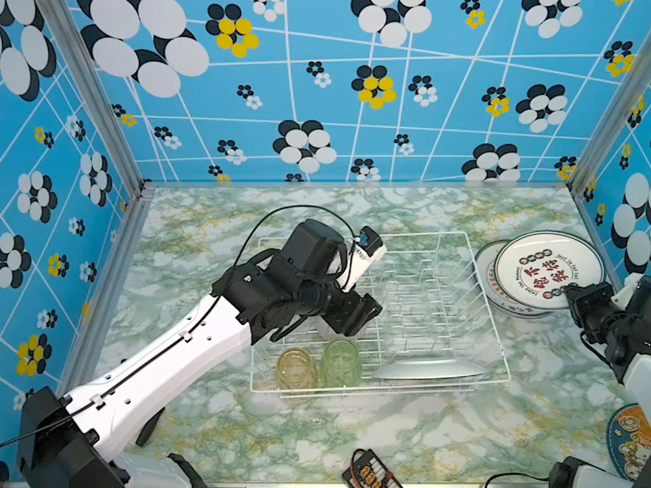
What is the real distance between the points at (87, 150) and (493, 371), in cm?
99.4
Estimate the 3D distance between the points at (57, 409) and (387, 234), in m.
0.82
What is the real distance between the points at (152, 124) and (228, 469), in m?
0.79
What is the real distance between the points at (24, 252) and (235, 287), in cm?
54.2
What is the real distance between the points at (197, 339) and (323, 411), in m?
0.47
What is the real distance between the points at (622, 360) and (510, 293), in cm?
26.7
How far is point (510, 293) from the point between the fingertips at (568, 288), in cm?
10.7
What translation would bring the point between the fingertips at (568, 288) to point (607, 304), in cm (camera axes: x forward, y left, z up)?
-11.7, -0.3, -1.1
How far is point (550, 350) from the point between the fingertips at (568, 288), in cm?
14.6
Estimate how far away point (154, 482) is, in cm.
56.0
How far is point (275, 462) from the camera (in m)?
0.81
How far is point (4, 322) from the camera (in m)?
0.78
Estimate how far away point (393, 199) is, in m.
1.20
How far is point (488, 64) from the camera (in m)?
1.00
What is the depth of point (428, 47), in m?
0.98
